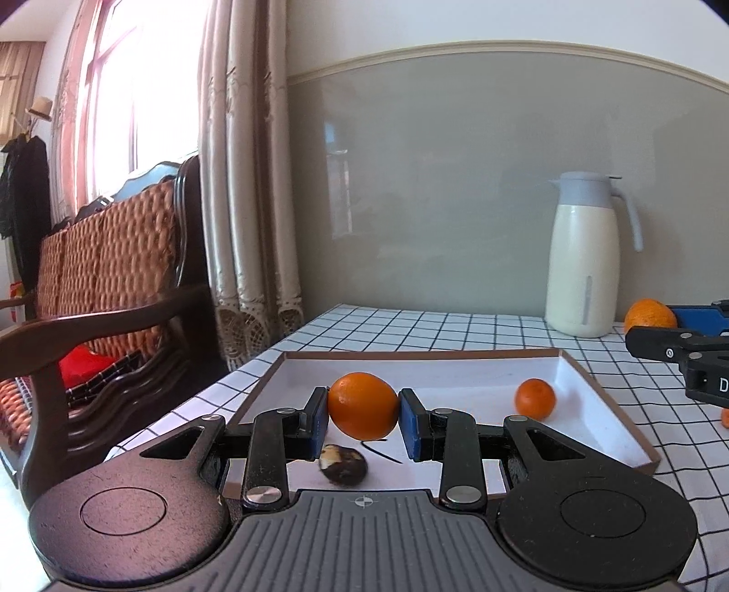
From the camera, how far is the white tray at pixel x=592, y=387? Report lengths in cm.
27.8

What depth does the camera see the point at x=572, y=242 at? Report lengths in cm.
46.8

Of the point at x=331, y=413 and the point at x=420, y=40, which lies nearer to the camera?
point at x=331, y=413

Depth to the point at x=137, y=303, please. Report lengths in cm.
76.8

